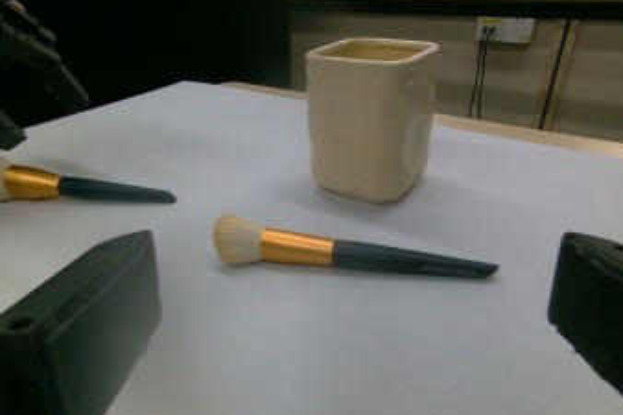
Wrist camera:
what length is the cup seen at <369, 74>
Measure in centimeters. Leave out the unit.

13.5

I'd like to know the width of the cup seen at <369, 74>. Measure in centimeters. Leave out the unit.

9.3

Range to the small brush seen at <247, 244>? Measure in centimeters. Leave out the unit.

25.0

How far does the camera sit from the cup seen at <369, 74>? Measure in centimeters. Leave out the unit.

26.0

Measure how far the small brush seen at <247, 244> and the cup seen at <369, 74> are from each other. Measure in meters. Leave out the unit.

0.134

